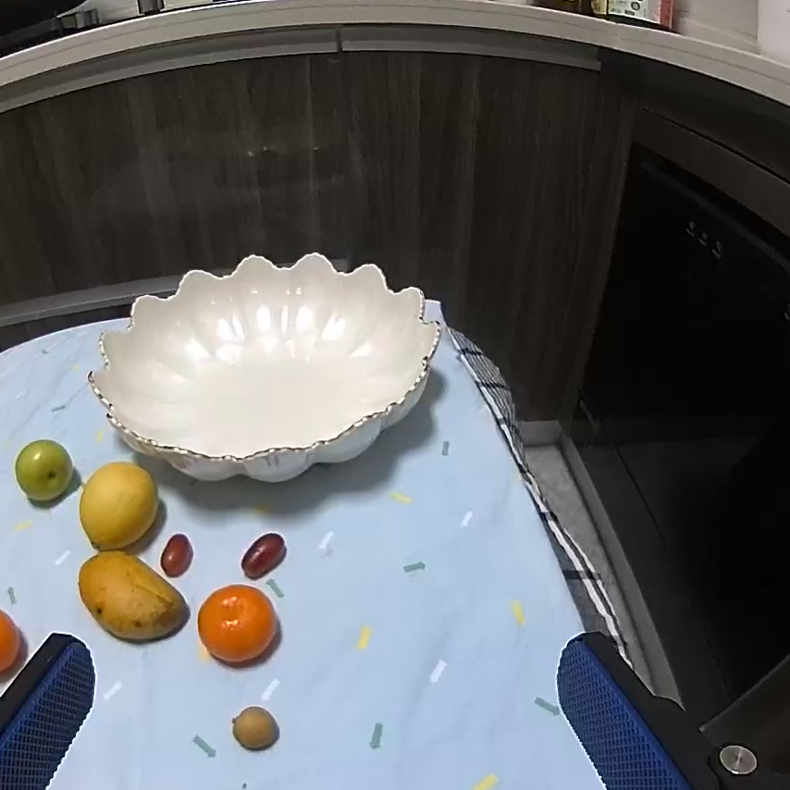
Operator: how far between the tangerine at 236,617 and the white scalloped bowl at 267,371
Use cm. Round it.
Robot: 27 centimetres
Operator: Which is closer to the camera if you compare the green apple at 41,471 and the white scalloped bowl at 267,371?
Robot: the green apple
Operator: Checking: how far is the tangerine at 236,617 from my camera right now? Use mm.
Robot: 311 millimetres
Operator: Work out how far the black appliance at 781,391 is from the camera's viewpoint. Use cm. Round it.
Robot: 44 centimetres
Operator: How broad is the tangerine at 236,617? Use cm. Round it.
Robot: 5 centimetres
